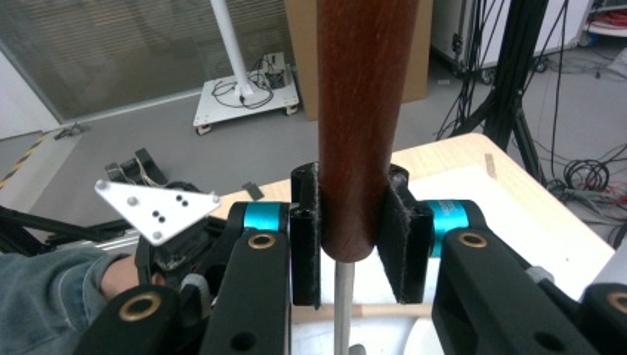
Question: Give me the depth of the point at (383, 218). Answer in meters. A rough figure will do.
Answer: 0.09 m

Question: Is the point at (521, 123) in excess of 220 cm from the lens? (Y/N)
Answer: N

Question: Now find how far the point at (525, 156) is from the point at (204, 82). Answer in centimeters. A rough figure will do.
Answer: 216 cm

